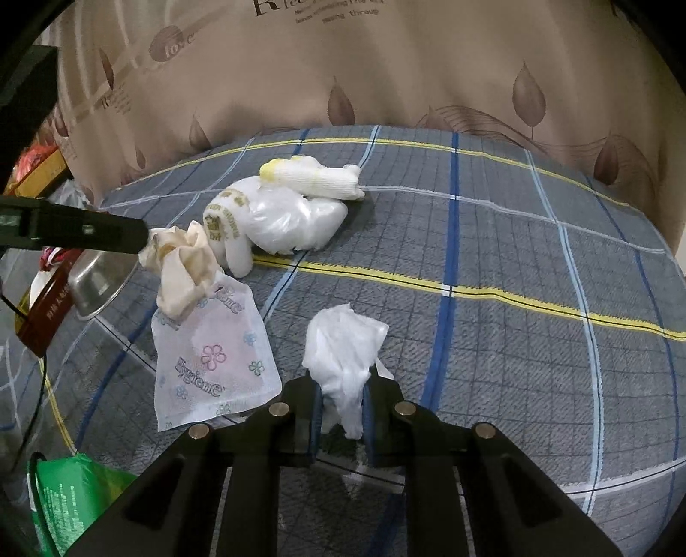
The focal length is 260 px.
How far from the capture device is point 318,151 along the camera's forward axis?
0.309 meters

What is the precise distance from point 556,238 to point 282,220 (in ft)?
0.722

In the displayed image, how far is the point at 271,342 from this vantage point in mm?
145

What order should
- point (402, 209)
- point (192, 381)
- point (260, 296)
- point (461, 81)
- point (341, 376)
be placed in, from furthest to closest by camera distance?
point (461, 81)
point (402, 209)
point (260, 296)
point (192, 381)
point (341, 376)

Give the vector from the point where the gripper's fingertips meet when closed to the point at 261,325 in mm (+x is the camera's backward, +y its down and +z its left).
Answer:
(-14, -17, 46)

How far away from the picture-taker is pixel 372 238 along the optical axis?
0.618ft

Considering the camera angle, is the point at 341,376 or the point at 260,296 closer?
the point at 341,376

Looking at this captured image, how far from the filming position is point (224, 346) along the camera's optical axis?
5.08 inches

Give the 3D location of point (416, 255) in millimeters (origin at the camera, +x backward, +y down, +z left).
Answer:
(-172, -24, -50)

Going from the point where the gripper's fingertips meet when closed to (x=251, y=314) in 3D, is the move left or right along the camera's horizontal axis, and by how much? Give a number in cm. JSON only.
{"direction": "left", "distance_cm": 5.3}

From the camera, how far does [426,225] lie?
0.191 metres

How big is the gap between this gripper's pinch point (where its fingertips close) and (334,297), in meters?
0.044

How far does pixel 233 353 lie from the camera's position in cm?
12.8

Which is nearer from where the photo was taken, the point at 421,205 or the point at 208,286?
the point at 208,286

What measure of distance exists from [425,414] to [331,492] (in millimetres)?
59

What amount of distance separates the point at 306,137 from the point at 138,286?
0.291m

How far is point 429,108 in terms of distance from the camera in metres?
0.278

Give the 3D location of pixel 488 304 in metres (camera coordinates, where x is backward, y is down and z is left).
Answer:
(-0.138, 0.008, -0.087)

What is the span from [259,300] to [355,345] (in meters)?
0.086

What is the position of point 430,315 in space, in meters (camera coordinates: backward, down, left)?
(-0.141, 0.014, -0.049)

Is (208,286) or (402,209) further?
(402,209)

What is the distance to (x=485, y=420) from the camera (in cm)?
9.9

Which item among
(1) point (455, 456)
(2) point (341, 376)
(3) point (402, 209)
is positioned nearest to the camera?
(1) point (455, 456)

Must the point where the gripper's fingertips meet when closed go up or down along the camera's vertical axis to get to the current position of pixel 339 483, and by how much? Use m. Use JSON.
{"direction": "down", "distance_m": 0.046}

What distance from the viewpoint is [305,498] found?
8.7 centimetres

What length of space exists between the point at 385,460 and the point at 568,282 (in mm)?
177

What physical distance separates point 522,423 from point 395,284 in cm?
10.9
